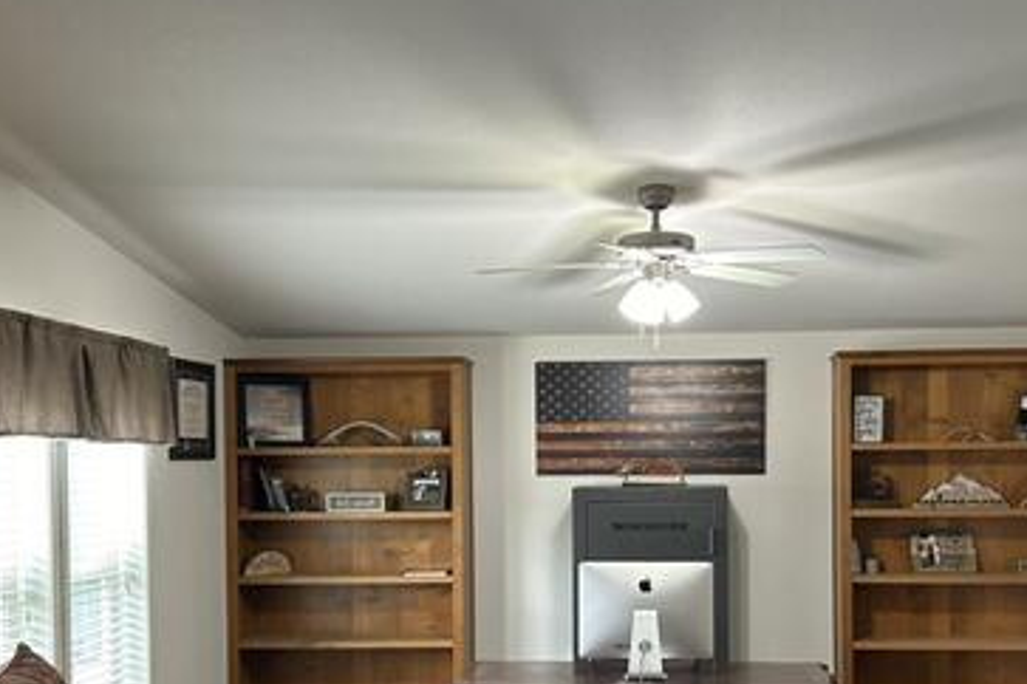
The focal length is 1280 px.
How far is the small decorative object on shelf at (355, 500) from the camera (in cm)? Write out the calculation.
Opposite edges: (323, 501), (387, 501)
True span ~ 32.6 cm
Span in pixels = 387 - 323 = 64 px
Depth = focal length * true span / span in pixels = 1280 * 32.6 / 64 = 652.0 cm
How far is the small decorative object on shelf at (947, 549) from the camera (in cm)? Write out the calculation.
Opposite edges: (909, 552), (977, 552)
True span ~ 34.2 cm
Span in pixels = 977 - 909 = 68 px
Depth = focal length * true span / span in pixels = 1280 * 34.2 / 68 = 643.8 cm
